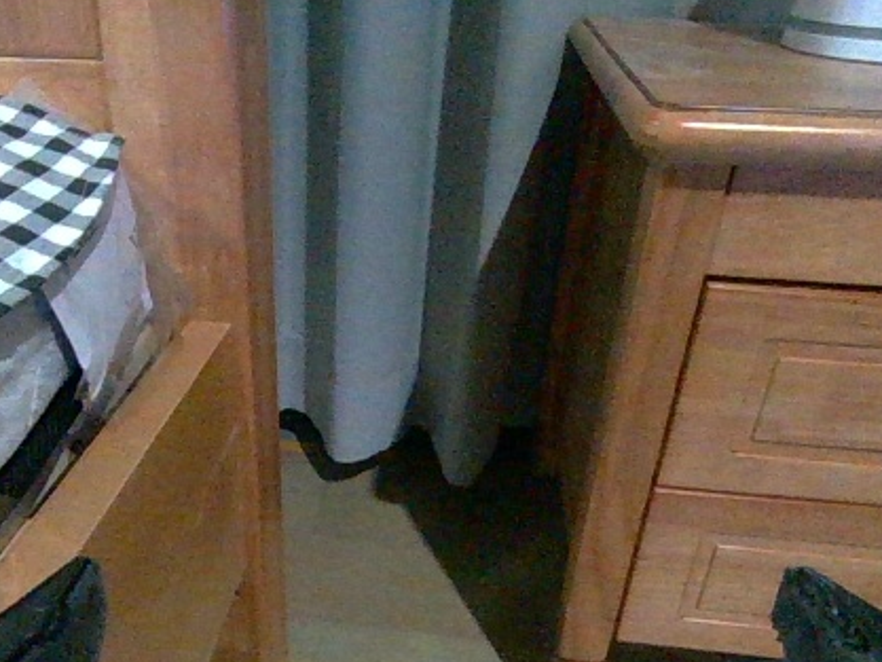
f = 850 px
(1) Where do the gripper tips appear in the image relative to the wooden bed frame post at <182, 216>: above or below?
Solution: In the image, the gripper tips are below the wooden bed frame post at <182, 216>.
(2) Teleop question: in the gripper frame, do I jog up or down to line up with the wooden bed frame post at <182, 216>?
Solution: It's down.
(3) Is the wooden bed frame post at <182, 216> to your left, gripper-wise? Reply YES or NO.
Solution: YES
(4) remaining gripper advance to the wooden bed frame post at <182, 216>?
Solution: 30.6 cm ahead.
